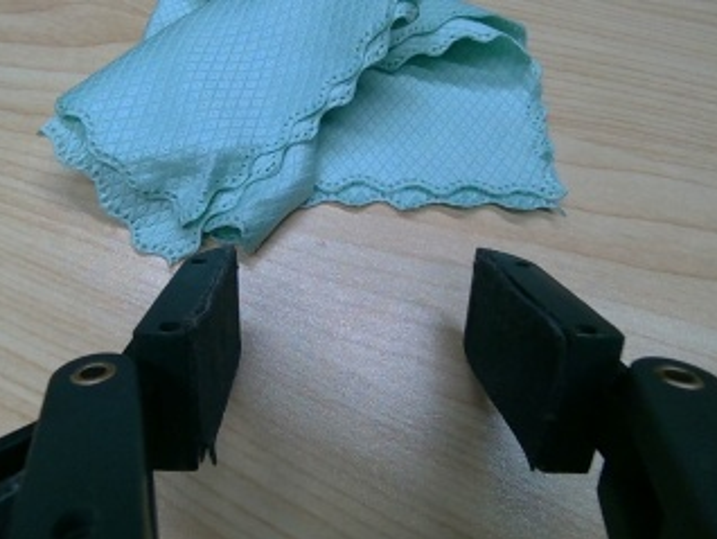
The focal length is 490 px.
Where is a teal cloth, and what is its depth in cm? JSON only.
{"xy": [280, 107], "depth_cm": 12.3}
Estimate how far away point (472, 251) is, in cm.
12.1
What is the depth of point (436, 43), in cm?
14.3
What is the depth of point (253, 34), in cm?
12.8
